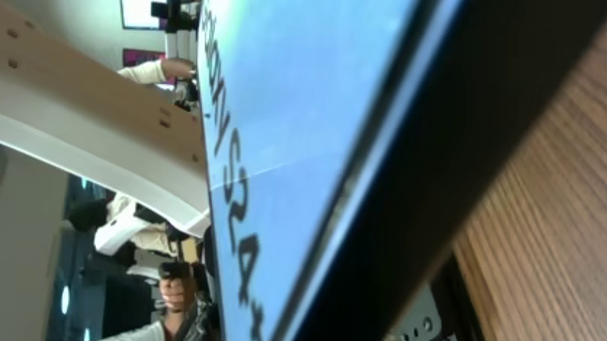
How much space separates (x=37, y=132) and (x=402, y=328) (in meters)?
0.285

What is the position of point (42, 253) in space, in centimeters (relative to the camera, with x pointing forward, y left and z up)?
(408.7, 239.5, -76.7)

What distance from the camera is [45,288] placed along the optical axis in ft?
13.147

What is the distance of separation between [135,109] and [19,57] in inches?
2.64

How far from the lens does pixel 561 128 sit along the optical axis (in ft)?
0.847

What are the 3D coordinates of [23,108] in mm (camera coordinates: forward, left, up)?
(220, 140, 31)

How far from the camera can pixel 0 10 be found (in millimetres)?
219

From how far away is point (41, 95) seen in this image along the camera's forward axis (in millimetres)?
221

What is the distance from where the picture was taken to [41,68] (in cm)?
22.4

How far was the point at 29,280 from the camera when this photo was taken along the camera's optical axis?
3949 mm

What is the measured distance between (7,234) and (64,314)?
884 mm

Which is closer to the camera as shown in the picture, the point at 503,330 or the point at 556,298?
the point at 556,298

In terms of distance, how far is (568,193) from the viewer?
25.3cm

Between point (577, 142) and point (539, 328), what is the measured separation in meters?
0.103

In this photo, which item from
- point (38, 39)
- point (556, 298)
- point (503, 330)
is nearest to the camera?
point (38, 39)

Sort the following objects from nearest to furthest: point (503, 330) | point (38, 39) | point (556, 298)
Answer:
point (38, 39), point (556, 298), point (503, 330)

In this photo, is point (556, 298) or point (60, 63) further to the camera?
point (556, 298)

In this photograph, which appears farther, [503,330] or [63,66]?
[503,330]

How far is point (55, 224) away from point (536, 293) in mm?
4680

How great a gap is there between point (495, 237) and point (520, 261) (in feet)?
0.078

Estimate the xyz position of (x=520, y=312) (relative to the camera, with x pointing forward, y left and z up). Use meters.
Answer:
(0.286, -0.122, -0.081)

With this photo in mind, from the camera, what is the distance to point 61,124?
23.2 cm

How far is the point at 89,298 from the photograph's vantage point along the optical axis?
413.1cm
